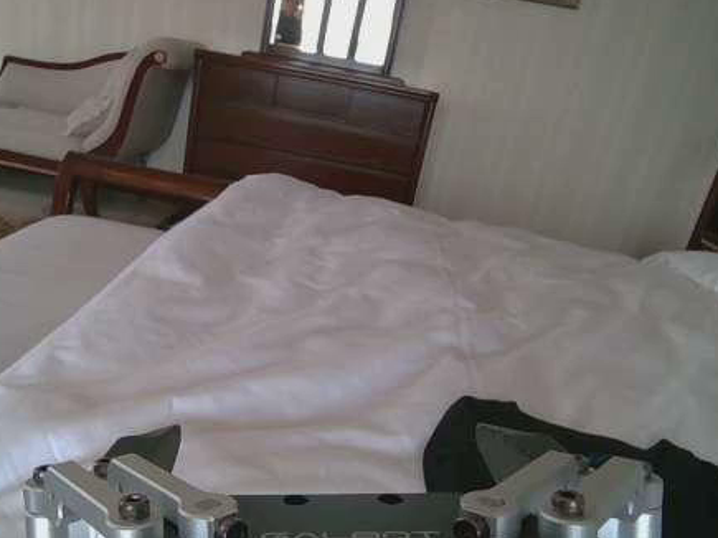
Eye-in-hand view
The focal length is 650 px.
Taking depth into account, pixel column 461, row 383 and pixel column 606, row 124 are 3.19 m apart.
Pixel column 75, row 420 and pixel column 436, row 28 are 3.32 m apart.
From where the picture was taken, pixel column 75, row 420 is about 0.51 m away.
